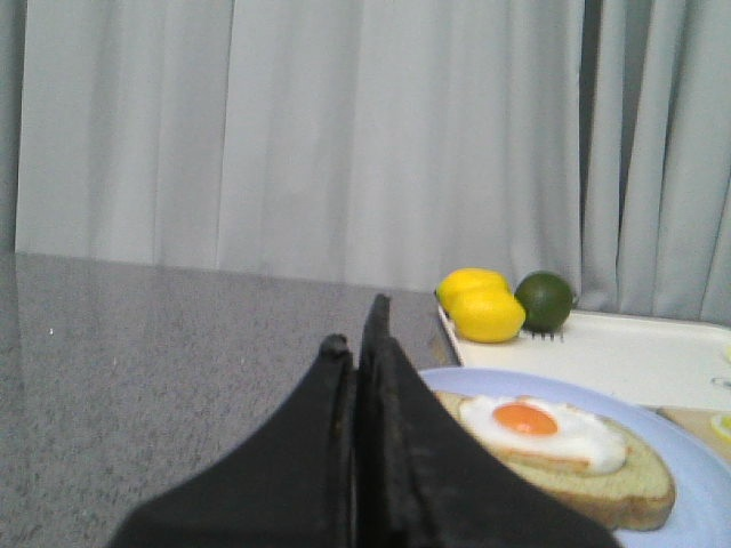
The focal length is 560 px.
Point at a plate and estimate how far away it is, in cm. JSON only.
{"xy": [699, 524], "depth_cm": 31.7}
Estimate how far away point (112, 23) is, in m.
0.746
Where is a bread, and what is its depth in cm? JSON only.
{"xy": [633, 497], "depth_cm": 31.2}
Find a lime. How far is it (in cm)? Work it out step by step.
Pixel: (544, 293)
Edges: (544, 271), (544, 331)
Apparent size = 331 − 271 = 60 px
Actual size ≈ 7.2 cm
Depth = focal length × actual size / apparent size = 560 × 7.2 / 60 = 67.2 cm
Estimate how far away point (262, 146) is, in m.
0.771
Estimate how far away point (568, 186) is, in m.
0.768
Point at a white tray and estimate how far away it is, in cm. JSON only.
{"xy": [653, 362], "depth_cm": 59.7}
